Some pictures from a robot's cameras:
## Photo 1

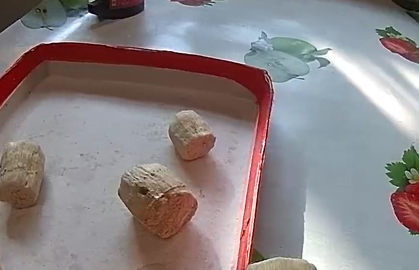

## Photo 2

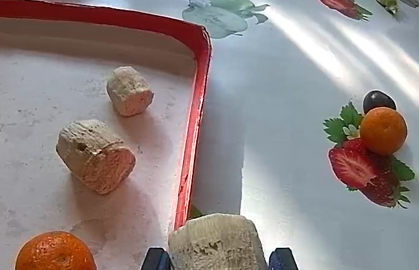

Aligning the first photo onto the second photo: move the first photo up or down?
Up.
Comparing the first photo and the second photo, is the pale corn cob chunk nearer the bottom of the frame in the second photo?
No.
